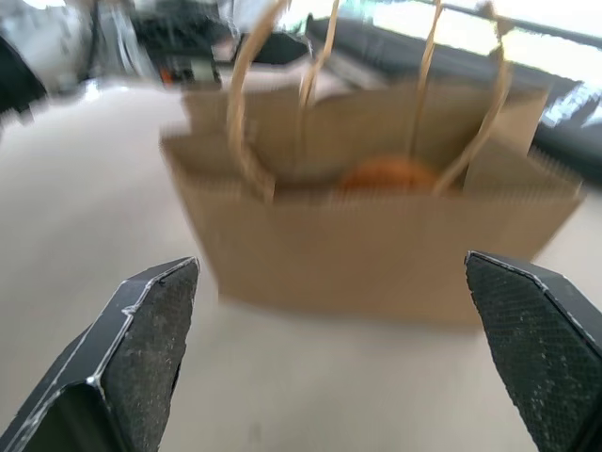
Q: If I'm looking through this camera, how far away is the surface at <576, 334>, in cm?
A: 6.1cm
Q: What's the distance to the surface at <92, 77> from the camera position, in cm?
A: 30.8cm
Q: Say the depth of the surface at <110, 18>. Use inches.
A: 11.5in
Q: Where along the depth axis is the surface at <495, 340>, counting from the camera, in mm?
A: 88mm
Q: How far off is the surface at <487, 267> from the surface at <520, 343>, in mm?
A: 20mm
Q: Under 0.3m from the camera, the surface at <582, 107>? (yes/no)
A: No
